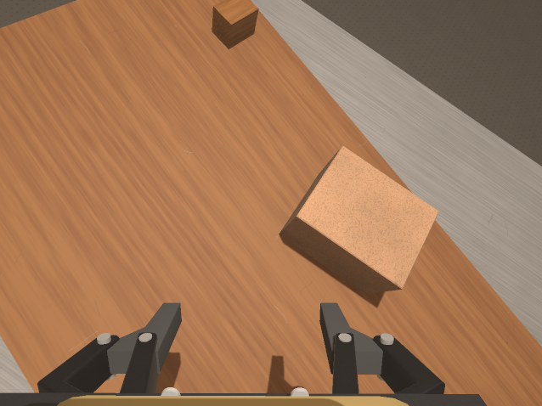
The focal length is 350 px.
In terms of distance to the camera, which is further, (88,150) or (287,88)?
(287,88)

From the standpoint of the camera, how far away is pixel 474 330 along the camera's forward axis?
32.6 centimetres

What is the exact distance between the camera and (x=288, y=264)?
31.1 cm

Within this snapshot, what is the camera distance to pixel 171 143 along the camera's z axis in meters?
0.325

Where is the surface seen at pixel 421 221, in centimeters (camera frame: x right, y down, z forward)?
(12.0, 1.4, 27.7)

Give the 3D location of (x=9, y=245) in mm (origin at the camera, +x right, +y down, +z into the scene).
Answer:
(-205, 34, 274)

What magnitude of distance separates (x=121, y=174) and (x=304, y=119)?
185 millimetres

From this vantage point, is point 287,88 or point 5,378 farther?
point 287,88

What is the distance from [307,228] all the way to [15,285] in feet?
0.745

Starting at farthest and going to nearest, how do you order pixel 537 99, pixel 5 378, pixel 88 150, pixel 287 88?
pixel 537 99
pixel 287 88
pixel 88 150
pixel 5 378

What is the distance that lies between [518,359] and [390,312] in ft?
0.432

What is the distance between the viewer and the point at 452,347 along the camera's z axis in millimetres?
317

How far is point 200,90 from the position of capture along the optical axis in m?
0.347

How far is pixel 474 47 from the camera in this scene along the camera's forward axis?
1438mm

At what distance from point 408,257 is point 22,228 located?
304 millimetres

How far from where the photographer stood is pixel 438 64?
1371mm

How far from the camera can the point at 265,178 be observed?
332 mm
